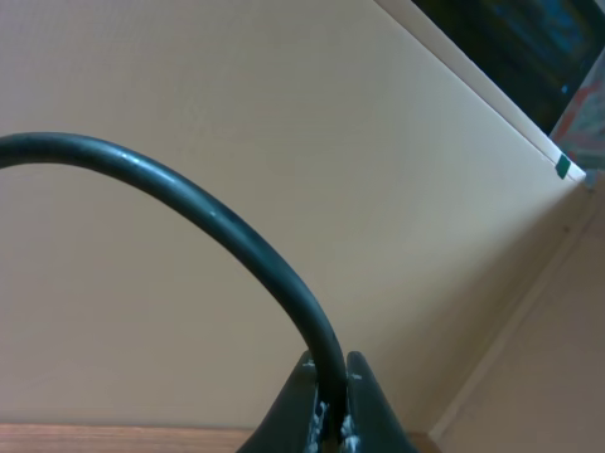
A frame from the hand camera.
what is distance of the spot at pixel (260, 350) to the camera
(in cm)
About 71.9cm.
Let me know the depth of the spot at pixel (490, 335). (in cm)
About 97.6cm.
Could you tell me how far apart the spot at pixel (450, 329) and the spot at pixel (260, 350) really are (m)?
About 0.447m.
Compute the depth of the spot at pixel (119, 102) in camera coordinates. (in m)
About 0.486m.
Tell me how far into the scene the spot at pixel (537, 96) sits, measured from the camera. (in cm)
About 265.4cm.
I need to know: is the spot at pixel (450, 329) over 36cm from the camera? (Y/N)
Y.
